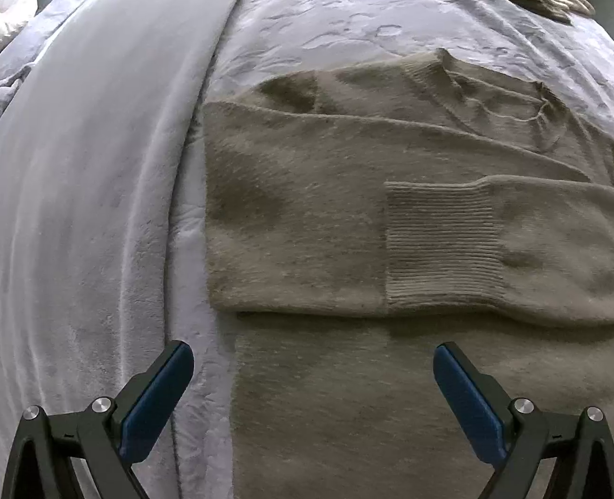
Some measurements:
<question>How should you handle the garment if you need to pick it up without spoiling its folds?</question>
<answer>Grip several layers of the fabric together and lift slowly so that the folded sleeve doesn't slip loose.</answer>
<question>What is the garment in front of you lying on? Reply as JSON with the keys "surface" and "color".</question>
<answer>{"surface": "soft, plush-looking fabric cover", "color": "pale grey-lilac"}</answer>
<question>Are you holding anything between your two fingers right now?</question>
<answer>No, they're open and empty.</answer>
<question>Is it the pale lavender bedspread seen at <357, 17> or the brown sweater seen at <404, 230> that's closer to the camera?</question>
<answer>The brown sweater</answer>
